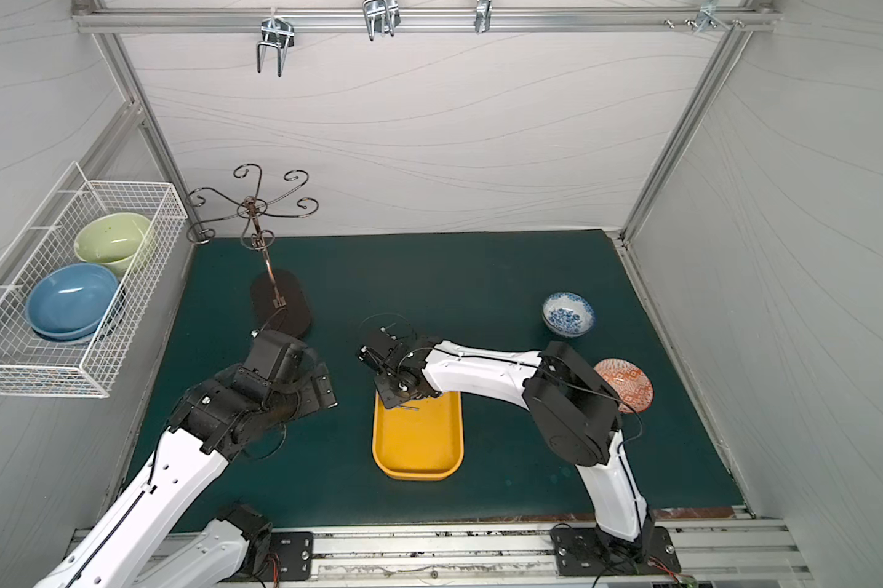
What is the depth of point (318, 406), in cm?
65.8
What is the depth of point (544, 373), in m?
0.565
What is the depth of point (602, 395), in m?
0.553
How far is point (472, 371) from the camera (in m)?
0.605
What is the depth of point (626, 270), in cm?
117.9
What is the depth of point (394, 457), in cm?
85.4
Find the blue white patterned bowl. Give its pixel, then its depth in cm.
(569, 315), 105.9 cm
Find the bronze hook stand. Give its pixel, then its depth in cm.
(281, 304), 107.2 cm
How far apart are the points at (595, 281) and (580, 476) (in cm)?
64.5
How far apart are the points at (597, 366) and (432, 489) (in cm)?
41.7
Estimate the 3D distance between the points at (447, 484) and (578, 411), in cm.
39.3
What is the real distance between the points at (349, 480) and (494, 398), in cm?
37.7
